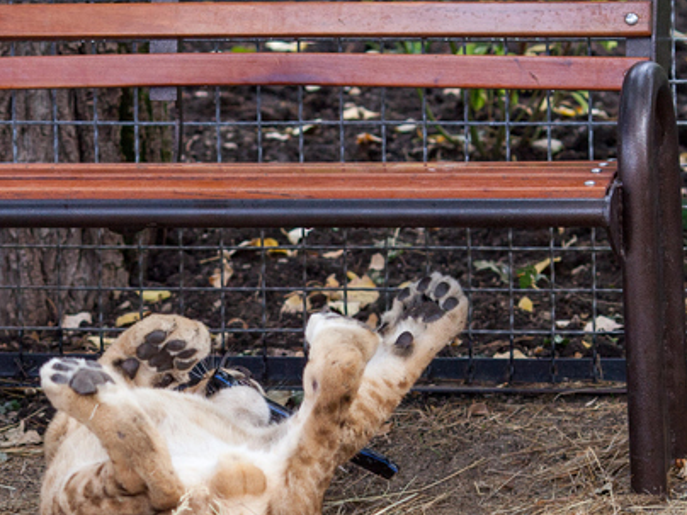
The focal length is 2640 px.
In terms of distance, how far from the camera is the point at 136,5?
695 centimetres

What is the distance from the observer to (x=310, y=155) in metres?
10.2

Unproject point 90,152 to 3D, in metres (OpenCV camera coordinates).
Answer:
(-0.82, -0.34, 8.51)

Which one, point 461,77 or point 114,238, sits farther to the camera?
point 114,238

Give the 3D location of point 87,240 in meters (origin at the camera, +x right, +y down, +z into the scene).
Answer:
(-0.83, -0.06, 8.60)

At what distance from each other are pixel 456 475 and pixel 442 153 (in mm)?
3977

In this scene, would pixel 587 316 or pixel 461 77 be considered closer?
pixel 461 77

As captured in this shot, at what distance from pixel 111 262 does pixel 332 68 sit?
7.06ft

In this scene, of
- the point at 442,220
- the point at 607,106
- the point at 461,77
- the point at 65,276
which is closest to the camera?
the point at 442,220

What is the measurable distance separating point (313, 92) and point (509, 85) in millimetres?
4941

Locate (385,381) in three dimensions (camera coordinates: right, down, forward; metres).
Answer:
(0.09, 0.26, 5.64)

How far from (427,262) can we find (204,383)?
2.47 m

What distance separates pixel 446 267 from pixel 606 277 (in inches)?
21.5

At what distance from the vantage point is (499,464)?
6739 mm

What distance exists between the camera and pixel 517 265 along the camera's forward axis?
907 cm

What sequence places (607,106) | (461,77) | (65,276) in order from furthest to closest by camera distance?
(607,106) → (65,276) → (461,77)

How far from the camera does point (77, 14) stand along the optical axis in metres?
6.96

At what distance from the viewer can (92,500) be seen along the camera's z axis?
5.07m

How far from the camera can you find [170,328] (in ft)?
20.0

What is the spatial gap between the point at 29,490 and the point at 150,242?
2.71 m

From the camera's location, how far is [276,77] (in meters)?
6.82

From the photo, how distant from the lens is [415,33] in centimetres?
673

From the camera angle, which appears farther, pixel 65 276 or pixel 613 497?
pixel 65 276
